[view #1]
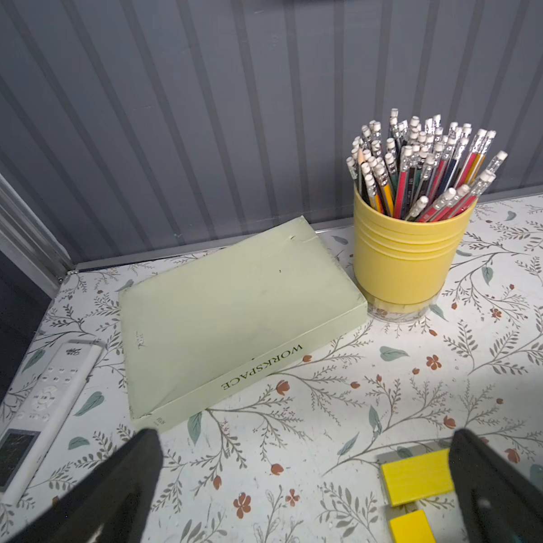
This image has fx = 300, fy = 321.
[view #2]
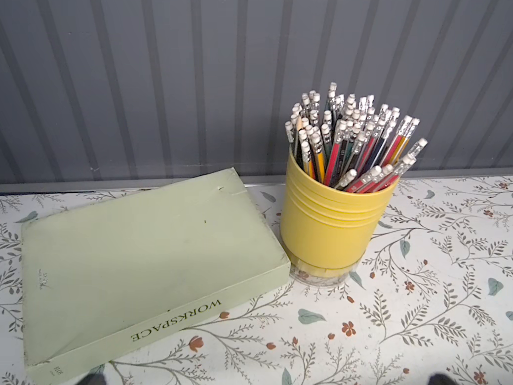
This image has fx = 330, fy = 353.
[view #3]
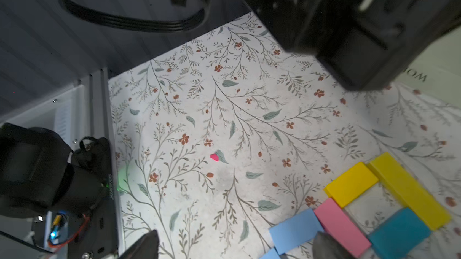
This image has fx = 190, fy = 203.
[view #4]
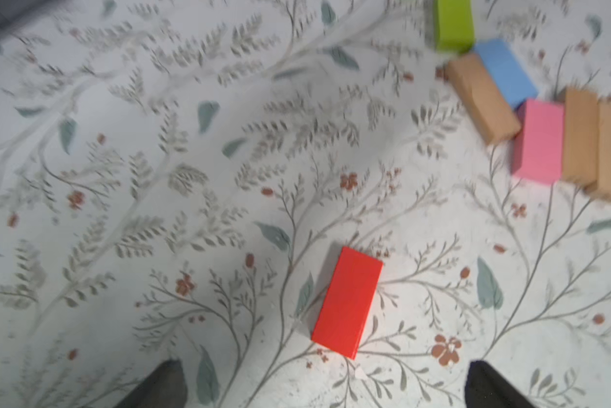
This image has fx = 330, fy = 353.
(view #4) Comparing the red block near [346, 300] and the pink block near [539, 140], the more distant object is the pink block.
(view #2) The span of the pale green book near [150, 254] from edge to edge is 17.6 centimetres.
